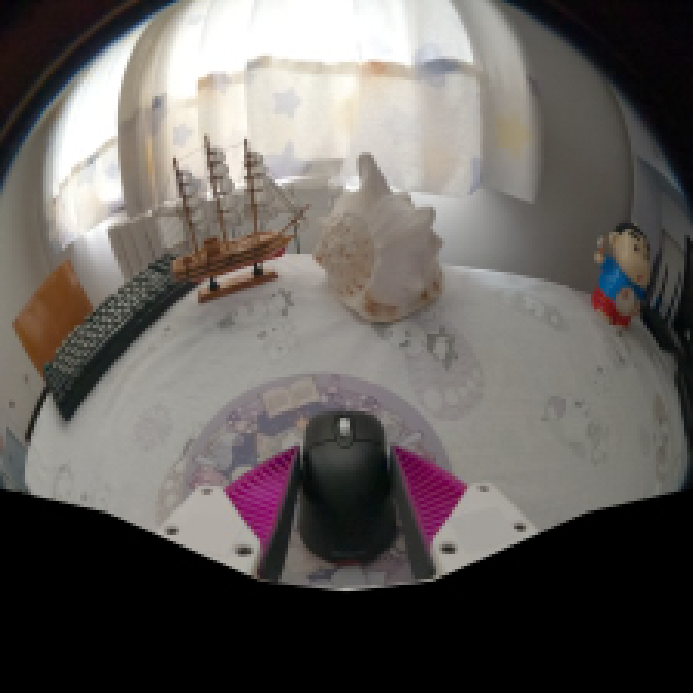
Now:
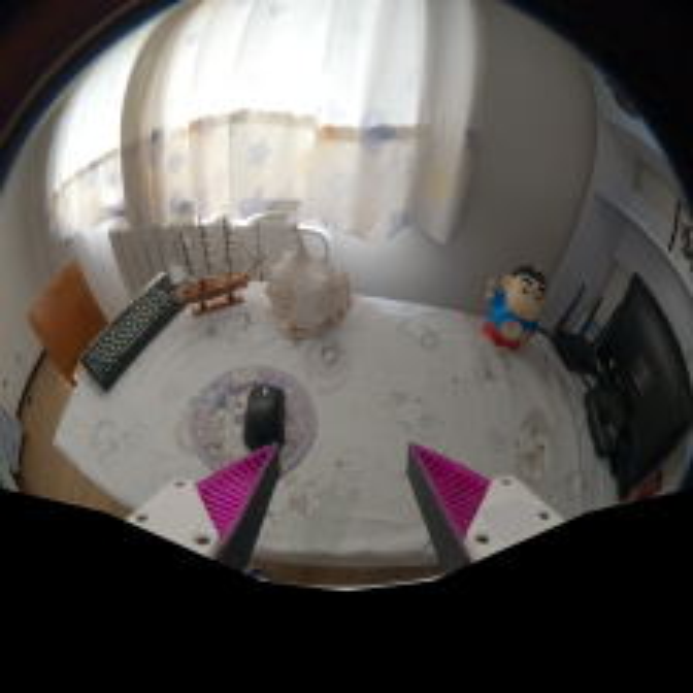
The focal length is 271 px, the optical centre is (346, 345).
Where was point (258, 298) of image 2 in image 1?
[300, 272]
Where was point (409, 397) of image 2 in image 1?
[568, 401]
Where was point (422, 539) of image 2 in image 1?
out of view
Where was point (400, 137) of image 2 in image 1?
[465, 71]
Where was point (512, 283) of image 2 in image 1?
[620, 240]
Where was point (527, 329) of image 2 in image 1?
[638, 299]
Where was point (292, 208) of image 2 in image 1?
[333, 170]
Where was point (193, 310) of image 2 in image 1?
[199, 295]
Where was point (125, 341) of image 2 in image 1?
[94, 343]
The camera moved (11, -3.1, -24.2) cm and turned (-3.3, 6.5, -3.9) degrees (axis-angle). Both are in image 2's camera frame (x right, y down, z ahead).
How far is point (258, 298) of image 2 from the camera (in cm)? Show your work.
Match in image 1: (300, 272)
Lens distortion: small
Without the rotation = (300, 272) rotated by (3.3, -6.5, 3.9) degrees = (272, 249)
Parallax in y = 249 - 298 = -49 px
Pixels from centre = 249 - 345 = -96 px
Depth = (focal length * move down - pixels from centre * move ahead) / parallax = (271 * (-3.1) - (-96) * (-24.2)) / (-49) = (-840.1 - 2323.2) / (-49) = -3163.3 / (-49) = 64.6 cm
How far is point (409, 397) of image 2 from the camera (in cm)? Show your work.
Match in image 1: (568, 401)
Lens distortion: too large to triangulate
Depth by eye ≈ 50.6 cm
